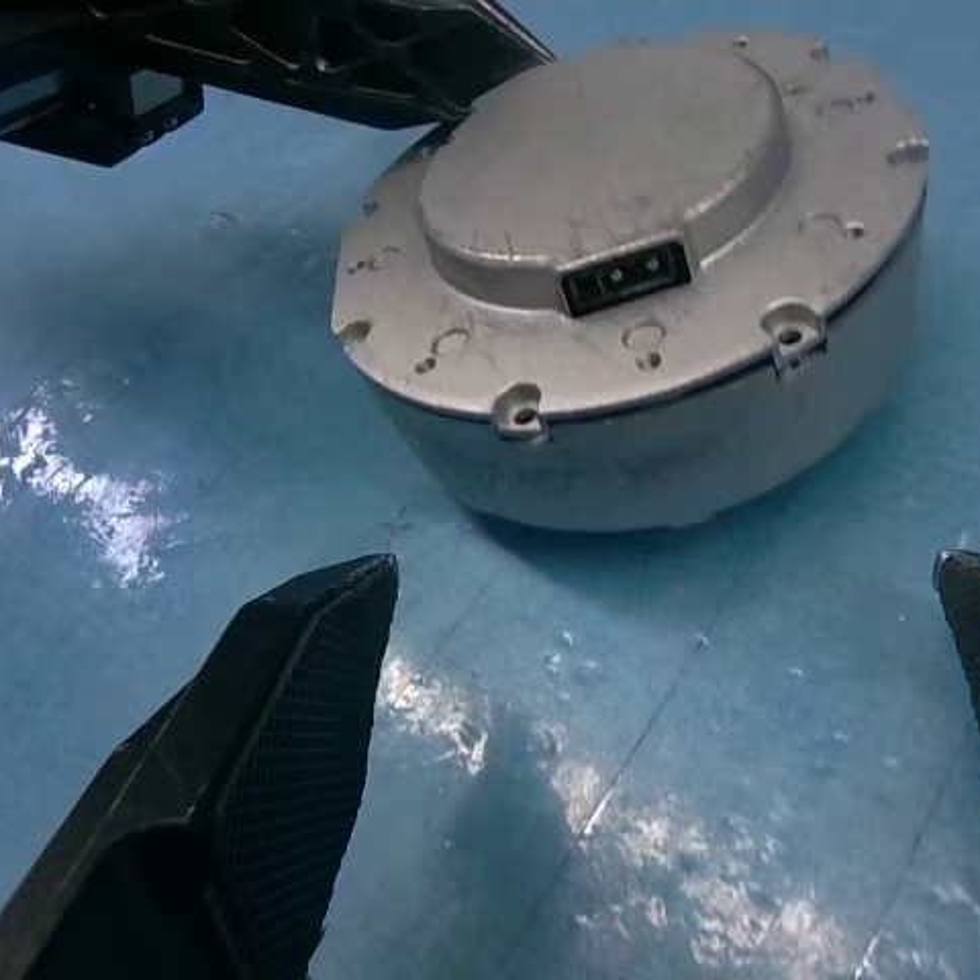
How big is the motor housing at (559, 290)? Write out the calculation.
Real span ≈ 8.6 cm
Endpoints: (332, 311), (918, 259)
Apparent span = √((918 − 332)² + (311 − 259)²) = 588 px
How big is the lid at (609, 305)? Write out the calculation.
Real span ≈ 8.8 cm
Endpoints: (405, 442), (908, 106)
Apparent span = √((908 − 405)² + (442 − 106)²) = 605 px
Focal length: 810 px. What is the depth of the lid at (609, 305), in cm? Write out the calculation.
Depth = focal length × real span ÷ apparent span = 810 × 8.8 ÷ 605 = 11.8 cm
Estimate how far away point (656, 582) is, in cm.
13.1
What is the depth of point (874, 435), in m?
0.14
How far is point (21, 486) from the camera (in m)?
0.18
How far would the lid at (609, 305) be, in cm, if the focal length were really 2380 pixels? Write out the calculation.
Depth = focal length × real span ÷ apparent span = 2380 × 8.8 ÷ 605 = 34.6 cm
